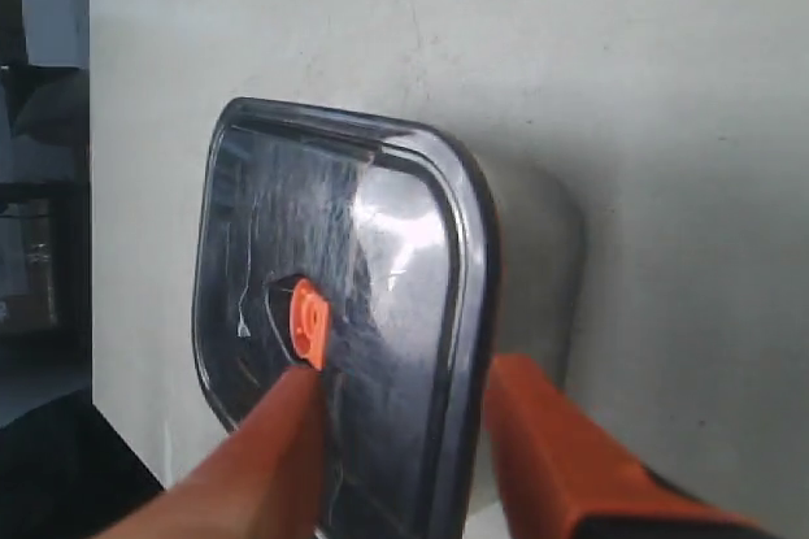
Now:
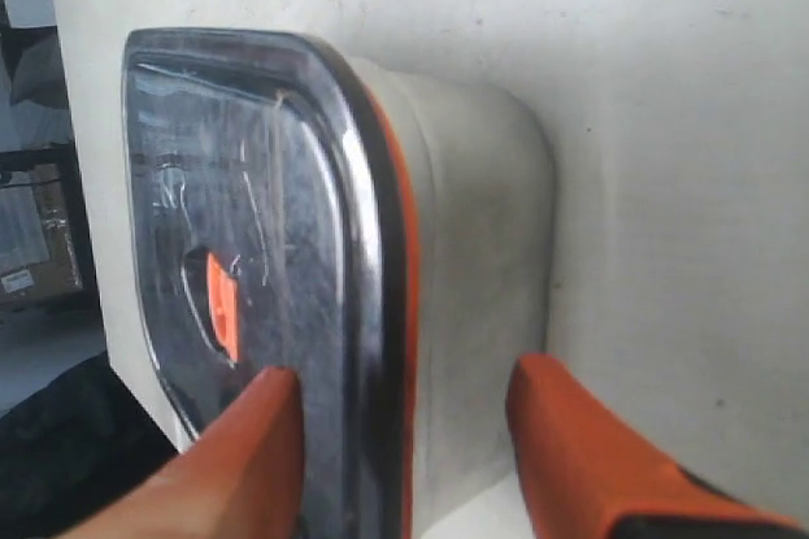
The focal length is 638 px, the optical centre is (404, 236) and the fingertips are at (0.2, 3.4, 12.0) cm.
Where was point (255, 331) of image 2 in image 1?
[347, 343]
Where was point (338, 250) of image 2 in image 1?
[444, 283]
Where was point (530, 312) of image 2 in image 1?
[555, 348]
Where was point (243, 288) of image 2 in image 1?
[340, 309]
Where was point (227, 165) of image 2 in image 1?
[341, 212]
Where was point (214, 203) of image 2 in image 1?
[319, 240]
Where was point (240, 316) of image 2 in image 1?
[332, 331]
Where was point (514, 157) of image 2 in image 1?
[558, 226]
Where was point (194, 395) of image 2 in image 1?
[252, 403]
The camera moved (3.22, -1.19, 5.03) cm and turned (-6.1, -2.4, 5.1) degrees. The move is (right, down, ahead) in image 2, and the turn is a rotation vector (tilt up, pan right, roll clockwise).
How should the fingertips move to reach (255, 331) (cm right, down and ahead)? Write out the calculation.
In image 1: (347, 343)
Lens distortion: small
Without the rotation = (347, 343) rotated by (6.1, 2.4, -5.1) degrees = (381, 277)
Disparity in x = 381 - 255 = 126 px
Pixels from centre = 381 - 404 = -23 px
Depth = (focal length * move right - pixels from centre * move ahead) / disparity = (638 * 3.22 - (-23) * 5.03) / 126 = (2054.36 - (-115.69)) / 126 = 2170.05 / 126 = 17.2 cm
Right of the camera = (x - centre x) * depth / focal length = (255 - 404) * 17.2 / 638 = -4.0 cm
Down from the camera = (y - centre y) * depth / focal length = (331 - 236) * 17.2 / 638 = 2.6 cm
Offset = (right, down, depth) - fingertips = (-4.0, 2.6, 17.2) - (0.2, 3.4, 12.0) = (-4.2, -0.8, 5.2) cm
Is that point where the fingertips would close? no
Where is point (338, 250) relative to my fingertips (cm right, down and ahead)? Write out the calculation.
In image 1: (444, 283)
Lens distortion: small
Without the rotation = (444, 283) rotated by (6.1, 2.4, -5.1) degrees = (472, 210)
Disparity in x = 472 - 338 = 134 px
Pixels from centre = 472 - 404 = 68 px
Depth = (focal length * move right - pixels from centre * move ahead) / disparity = (638 * 3.22 - 68 * 5.03) / 134 = (2054.36 - 342.04) / 134 = 1712.32 / 134 = 12.8 cm
Right of the camera = (x - centre x) * depth / focal length = (338 - 404) * 12.8 / 638 = -1.3 cm
Down from the camera = (y - centre y) * depth / focal length = (250 - 236) * 12.8 / 638 = 0.3 cm
Offset = (right, down, depth) - fingertips = (-1.3, 0.3, 12.8) - (0.2, 3.4, 12.0) = (-1.5, -3.1, 0.8) cm
Is that point where the fingertips would close? no
